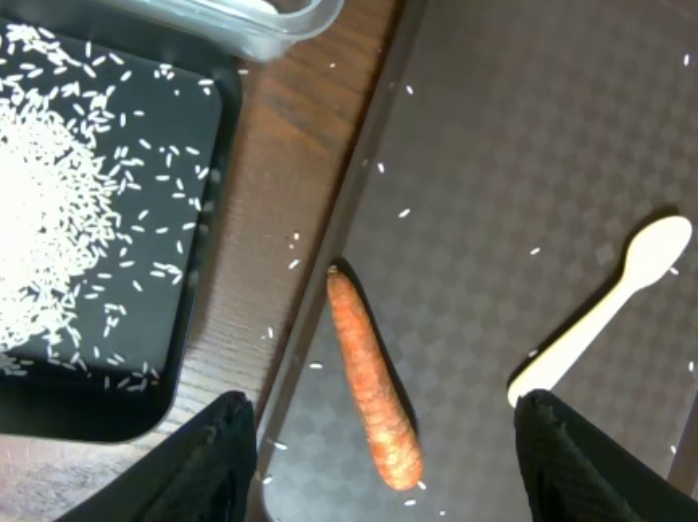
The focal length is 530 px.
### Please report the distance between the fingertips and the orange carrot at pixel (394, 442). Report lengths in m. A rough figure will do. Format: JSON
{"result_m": 0.20}

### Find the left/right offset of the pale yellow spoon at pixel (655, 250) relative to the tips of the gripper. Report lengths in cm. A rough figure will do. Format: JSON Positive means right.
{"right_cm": 18}

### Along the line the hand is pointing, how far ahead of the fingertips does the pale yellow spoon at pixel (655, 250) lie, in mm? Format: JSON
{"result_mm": 230}

